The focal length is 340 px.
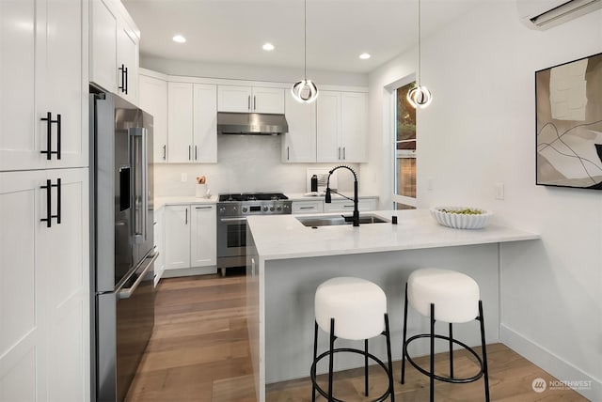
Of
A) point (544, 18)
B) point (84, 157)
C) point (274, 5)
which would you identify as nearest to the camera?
point (544, 18)

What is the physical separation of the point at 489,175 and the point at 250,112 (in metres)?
2.93

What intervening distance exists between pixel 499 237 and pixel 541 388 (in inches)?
36.7

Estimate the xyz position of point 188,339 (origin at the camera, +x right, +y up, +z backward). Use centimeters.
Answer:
(-87, -107, -261)

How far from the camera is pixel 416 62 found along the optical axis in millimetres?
3639

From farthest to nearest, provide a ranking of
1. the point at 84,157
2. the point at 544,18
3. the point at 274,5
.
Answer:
1. the point at 274,5
2. the point at 84,157
3. the point at 544,18

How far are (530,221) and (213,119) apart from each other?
3536 mm

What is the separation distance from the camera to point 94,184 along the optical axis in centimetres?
173

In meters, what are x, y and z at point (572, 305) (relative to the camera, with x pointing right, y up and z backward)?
(1.65, -0.64, -2.05)

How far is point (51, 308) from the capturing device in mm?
1370

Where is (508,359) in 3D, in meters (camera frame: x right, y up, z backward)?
(1.43, -1.10, -2.33)

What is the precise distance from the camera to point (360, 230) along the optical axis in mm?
2268

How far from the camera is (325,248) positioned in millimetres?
1788

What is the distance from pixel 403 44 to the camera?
3668 millimetres

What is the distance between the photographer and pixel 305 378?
214 cm

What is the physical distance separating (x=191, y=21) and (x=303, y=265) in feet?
8.25

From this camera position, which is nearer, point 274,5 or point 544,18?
point 544,18

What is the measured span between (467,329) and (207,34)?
354cm

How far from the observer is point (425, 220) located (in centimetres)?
264

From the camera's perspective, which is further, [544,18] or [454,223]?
[454,223]

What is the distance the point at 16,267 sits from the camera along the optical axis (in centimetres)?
115

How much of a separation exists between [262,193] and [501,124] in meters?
3.12
